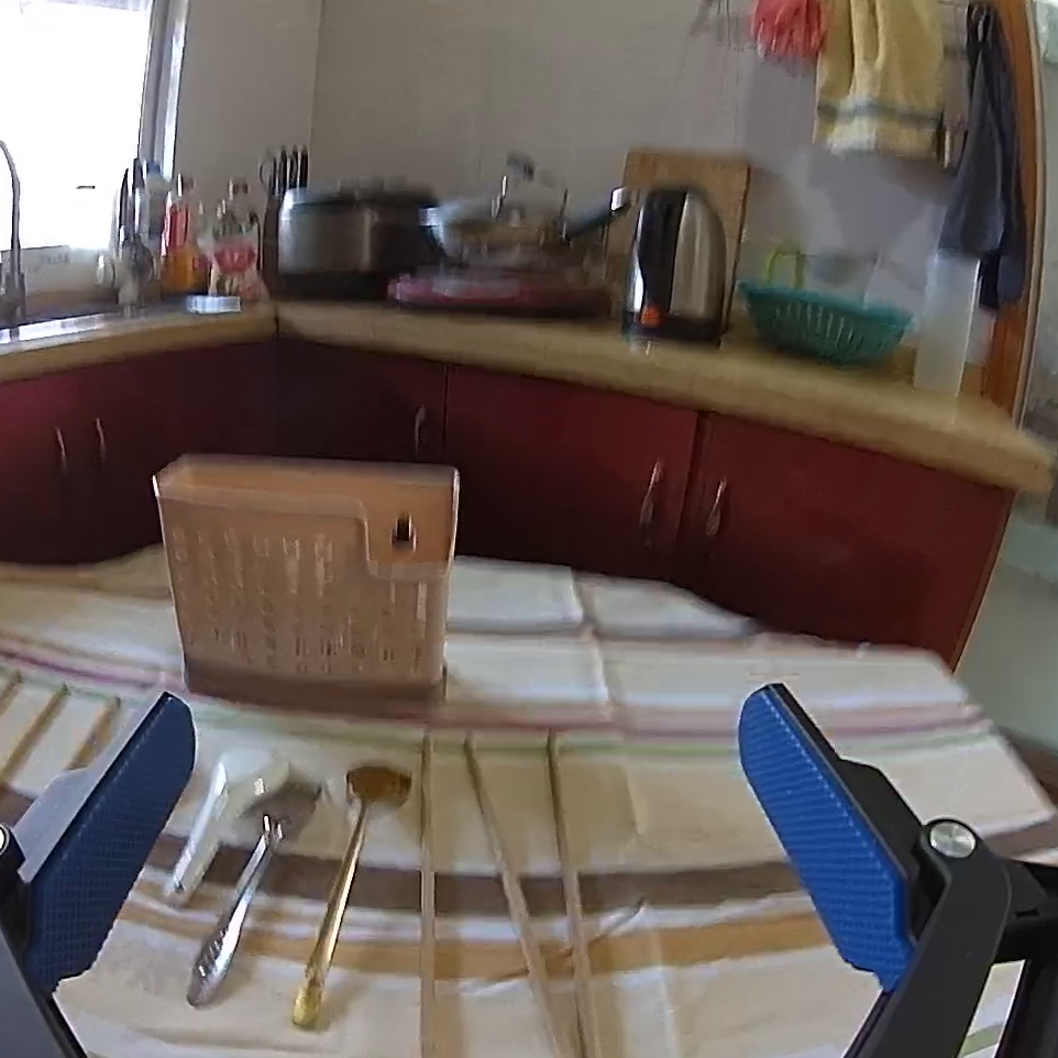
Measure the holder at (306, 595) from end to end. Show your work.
Actual size ~ 15.9 cm
Opposite edges: (298, 704), (308, 461)
Size in the image = sqrt((308 - 298)**2 + (704 - 461)**2) = 243 px
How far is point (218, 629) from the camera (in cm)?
41.1
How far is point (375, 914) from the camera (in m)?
0.278
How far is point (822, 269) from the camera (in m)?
0.889
